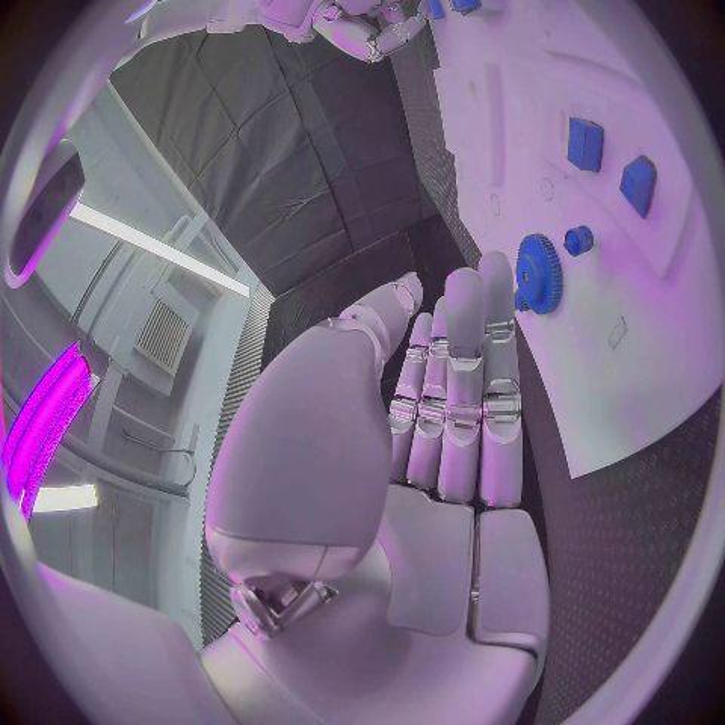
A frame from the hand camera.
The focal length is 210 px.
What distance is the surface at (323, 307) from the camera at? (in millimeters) ~1189 mm.
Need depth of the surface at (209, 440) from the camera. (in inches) ~47.2 in.
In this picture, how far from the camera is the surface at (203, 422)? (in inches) ~50.0 in.
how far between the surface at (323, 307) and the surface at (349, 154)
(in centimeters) ~69.4 cm.
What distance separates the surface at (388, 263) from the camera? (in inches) ~42.1 in.
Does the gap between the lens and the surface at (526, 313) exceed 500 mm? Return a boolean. False
